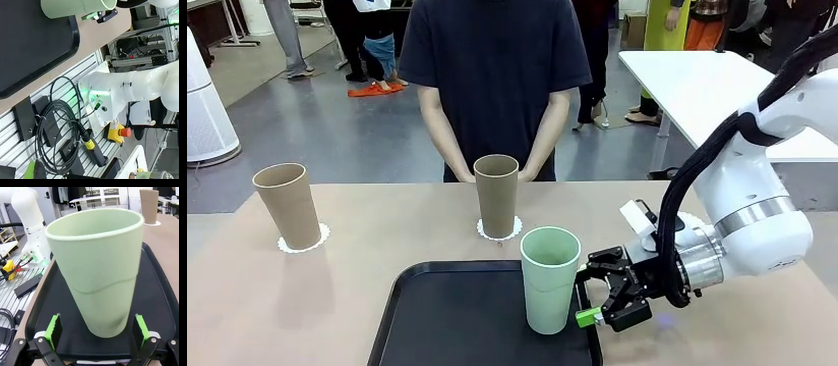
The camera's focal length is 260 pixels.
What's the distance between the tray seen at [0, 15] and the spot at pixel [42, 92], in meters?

0.341 m

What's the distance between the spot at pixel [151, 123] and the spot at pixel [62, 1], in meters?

2.003 m

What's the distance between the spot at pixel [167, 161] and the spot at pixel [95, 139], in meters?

3.285 m

